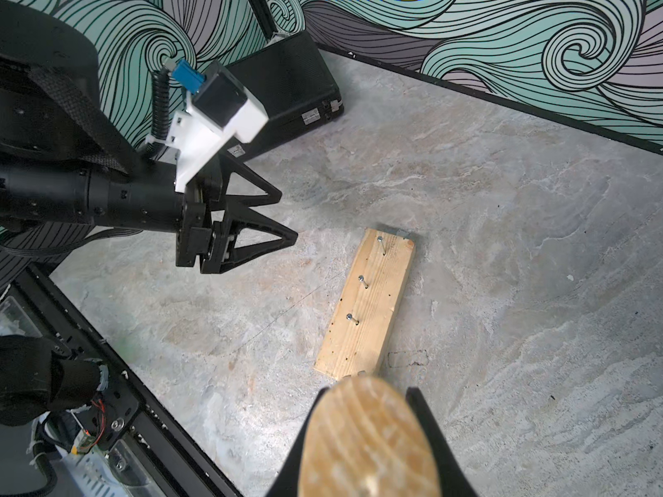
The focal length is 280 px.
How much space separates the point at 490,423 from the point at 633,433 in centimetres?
16.0

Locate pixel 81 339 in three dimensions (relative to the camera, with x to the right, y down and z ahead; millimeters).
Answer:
(-408, 140, 517)

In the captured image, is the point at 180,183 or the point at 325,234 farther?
the point at 325,234

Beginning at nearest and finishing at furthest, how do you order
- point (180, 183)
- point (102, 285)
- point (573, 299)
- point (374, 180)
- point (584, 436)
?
point (180, 183), point (584, 436), point (573, 299), point (374, 180), point (102, 285)

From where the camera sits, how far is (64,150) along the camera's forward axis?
21.4 centimetres

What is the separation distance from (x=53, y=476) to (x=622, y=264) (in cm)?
84.8

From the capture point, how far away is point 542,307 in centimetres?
35.8

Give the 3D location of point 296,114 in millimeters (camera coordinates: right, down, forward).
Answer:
(-63, -241, 548)

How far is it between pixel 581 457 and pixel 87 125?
54.7 cm

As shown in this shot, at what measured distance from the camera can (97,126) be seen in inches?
7.94

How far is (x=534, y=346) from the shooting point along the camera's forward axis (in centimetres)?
34.5

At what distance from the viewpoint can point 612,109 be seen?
415mm

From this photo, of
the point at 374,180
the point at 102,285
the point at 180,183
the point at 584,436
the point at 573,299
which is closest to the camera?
the point at 180,183

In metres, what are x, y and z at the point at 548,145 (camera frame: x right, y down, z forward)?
(0.381, -0.169, 0.444)

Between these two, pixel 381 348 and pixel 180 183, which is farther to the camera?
pixel 381 348

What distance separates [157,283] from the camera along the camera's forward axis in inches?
21.10

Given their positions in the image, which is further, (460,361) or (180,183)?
(460,361)

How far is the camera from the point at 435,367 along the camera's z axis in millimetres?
368

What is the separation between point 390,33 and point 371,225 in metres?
0.419

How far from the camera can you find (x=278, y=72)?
0.587m

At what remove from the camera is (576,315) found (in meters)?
0.344

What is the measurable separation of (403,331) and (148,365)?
0.404 metres

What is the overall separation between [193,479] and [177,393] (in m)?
0.109
